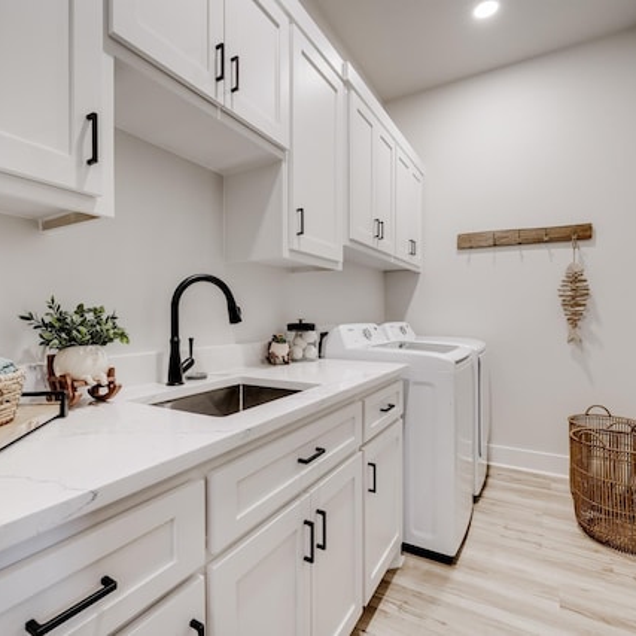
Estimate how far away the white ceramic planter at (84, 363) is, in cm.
104.0
